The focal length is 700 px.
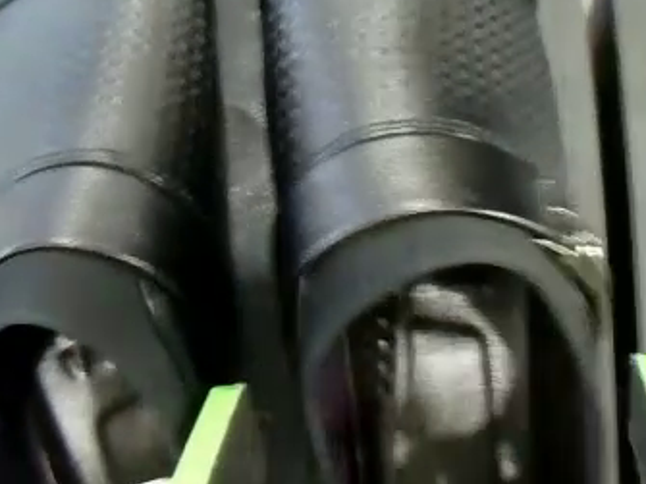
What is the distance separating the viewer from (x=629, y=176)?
0.226 meters

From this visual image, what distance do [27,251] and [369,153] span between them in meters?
0.076

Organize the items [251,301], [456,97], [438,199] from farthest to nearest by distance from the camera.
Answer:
1. [251,301]
2. [456,97]
3. [438,199]

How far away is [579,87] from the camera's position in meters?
0.223

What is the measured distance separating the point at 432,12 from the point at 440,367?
10.2 centimetres

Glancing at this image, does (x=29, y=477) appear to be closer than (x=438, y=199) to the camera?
No

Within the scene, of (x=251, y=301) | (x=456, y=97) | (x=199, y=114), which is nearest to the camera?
(x=456, y=97)

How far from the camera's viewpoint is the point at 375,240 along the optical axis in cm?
13.6

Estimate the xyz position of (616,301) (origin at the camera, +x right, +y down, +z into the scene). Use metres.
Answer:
(0.104, 0.022, 0.234)

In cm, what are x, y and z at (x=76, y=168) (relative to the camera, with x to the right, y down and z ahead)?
(-5.6, -1.6, 15.2)

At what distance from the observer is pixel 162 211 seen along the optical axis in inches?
6.17

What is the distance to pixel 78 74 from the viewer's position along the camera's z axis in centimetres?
16.4

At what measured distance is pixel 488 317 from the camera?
202 mm

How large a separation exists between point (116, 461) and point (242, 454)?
81mm

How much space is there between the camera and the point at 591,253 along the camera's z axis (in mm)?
148

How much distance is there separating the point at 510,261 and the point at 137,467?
0.132 meters

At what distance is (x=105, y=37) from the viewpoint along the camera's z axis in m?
0.169

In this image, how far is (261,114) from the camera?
0.731 feet

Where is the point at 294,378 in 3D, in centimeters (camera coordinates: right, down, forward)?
(-1.0, 4.4, 22.5)

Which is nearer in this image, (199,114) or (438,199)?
(438,199)

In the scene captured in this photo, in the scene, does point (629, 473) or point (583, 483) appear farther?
point (629, 473)

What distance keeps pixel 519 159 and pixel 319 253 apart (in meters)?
0.052
